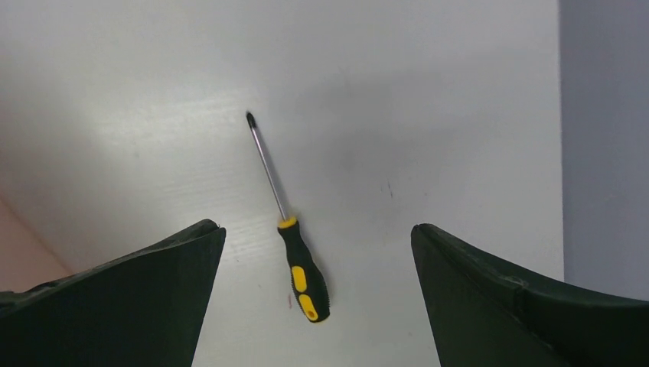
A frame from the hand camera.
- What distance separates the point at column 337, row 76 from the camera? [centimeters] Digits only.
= 28.8
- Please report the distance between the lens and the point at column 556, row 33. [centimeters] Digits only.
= 30.7
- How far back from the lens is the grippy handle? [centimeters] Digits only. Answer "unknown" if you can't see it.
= 29.6
